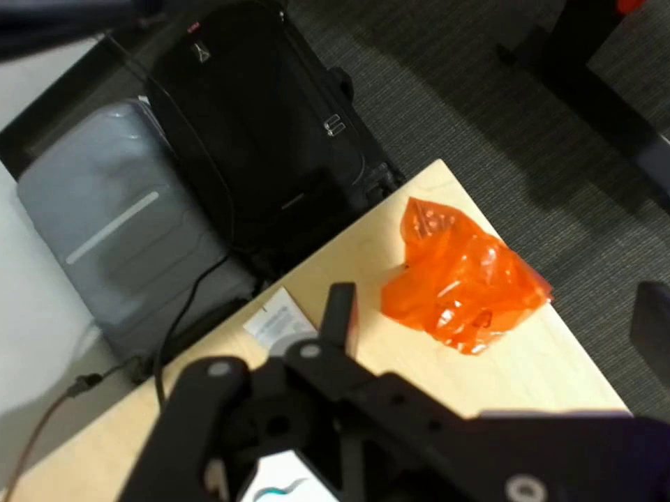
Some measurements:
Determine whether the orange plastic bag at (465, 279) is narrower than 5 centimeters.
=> No
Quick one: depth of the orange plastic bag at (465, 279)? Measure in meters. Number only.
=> 0.416
